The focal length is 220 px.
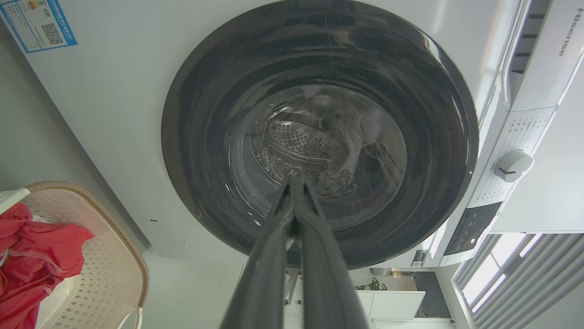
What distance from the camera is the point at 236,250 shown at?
0.533 metres

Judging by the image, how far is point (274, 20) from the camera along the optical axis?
0.265 meters

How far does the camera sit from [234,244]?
0.480m

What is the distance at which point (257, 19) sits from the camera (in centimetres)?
26.9

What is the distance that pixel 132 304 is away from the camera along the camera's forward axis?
0.425 meters
